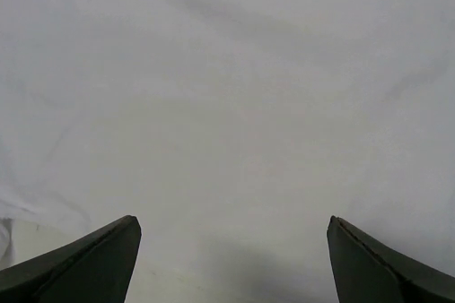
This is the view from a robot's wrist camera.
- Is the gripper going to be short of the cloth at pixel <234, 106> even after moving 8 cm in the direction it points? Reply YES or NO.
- YES
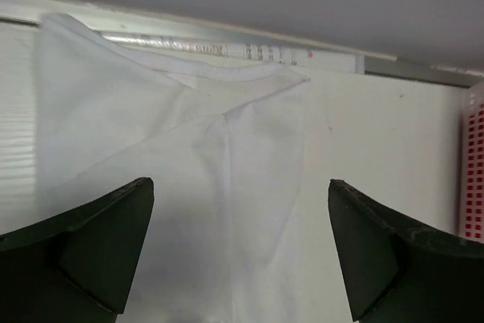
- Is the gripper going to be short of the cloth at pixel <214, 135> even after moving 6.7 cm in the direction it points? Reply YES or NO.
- YES
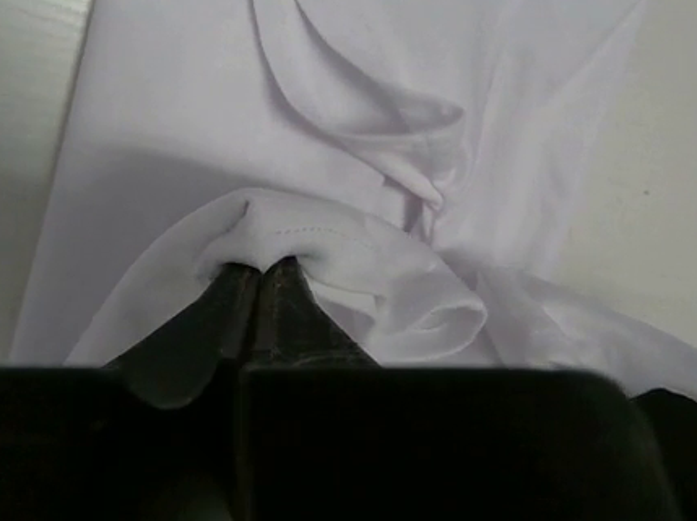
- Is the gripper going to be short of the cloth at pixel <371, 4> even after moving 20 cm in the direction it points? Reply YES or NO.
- NO
